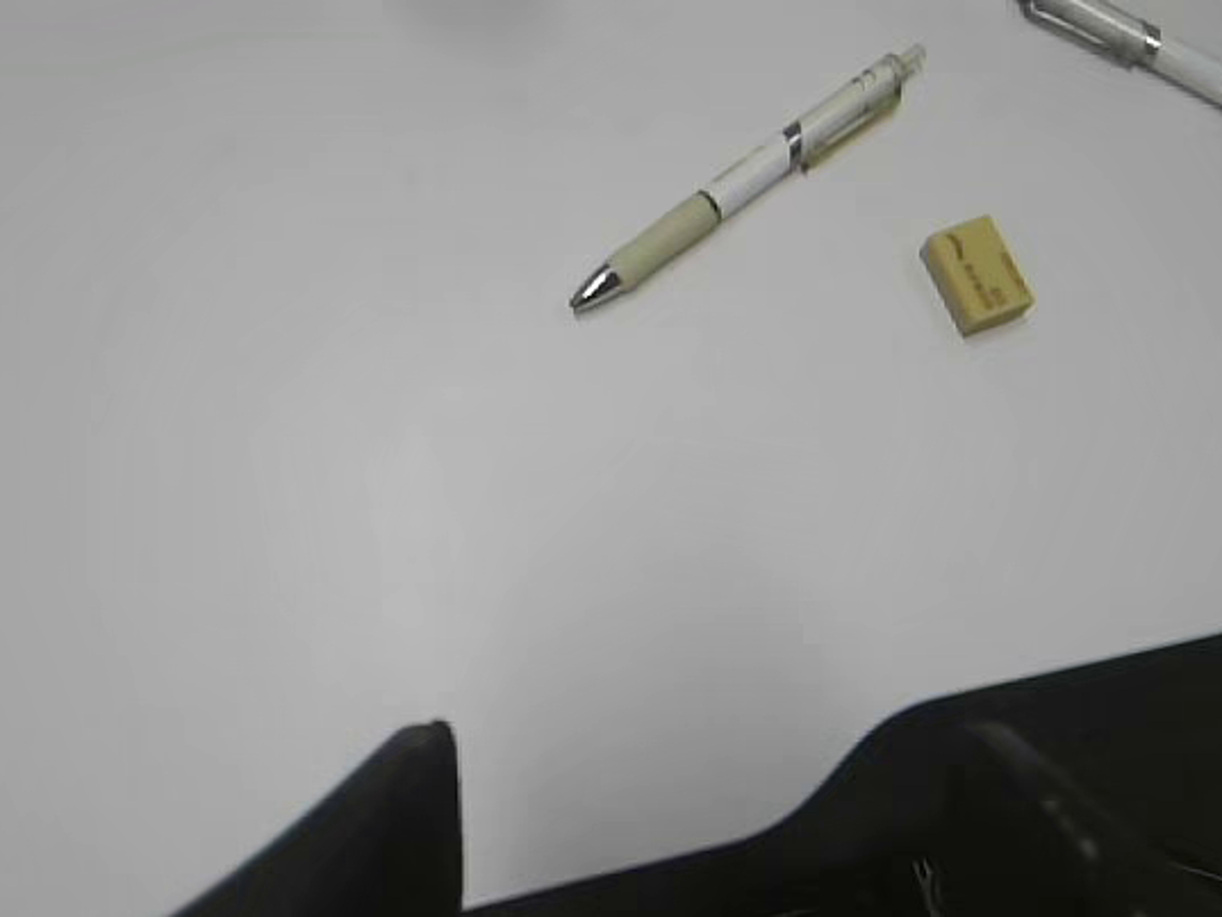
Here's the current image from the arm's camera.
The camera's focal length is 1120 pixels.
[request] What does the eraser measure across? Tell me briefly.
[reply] About 2.3 cm.
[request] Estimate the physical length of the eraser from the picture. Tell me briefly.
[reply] Around 3.4 cm long.
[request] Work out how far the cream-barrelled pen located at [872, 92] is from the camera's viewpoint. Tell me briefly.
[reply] About 36.0 cm.
